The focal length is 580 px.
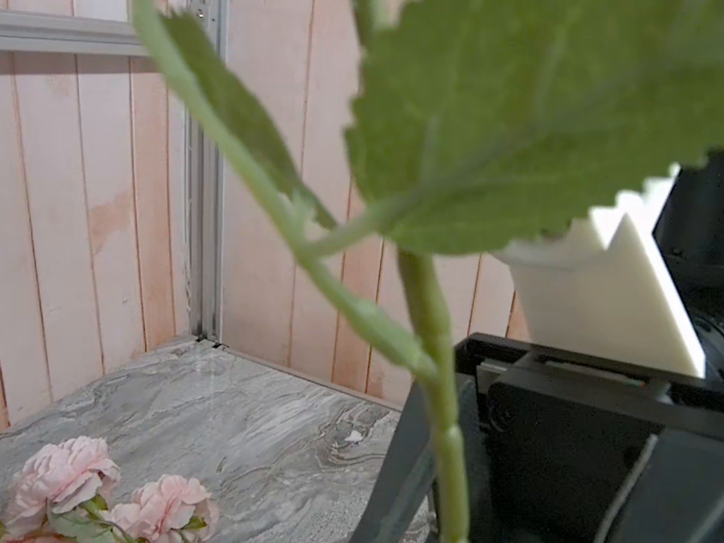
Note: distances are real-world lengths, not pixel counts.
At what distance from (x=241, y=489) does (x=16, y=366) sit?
0.26 metres

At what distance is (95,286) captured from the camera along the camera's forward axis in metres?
0.73

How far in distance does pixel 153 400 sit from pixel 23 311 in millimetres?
160

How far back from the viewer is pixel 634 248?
0.13 m

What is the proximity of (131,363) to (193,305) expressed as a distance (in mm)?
115

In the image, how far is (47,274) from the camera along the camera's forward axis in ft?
2.20

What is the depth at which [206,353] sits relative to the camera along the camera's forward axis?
0.82 m

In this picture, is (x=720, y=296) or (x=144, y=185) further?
(x=144, y=185)

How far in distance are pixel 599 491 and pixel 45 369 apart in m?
0.68

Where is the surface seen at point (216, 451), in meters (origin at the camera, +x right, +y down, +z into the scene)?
(-0.145, 0.178, 0.646)

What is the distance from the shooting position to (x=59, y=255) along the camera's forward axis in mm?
677

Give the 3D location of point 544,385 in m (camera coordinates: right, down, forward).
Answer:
(0.049, 0.029, 0.149)

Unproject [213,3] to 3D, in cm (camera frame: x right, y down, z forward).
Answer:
(-17.1, -30.3, 73.5)

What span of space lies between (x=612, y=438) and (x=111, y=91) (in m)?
0.68

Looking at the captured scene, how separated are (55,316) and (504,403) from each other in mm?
643

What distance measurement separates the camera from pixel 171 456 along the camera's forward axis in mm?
637

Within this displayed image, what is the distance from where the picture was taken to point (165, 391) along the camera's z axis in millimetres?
739

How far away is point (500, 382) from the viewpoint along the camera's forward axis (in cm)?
15.6

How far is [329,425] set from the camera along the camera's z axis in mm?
694
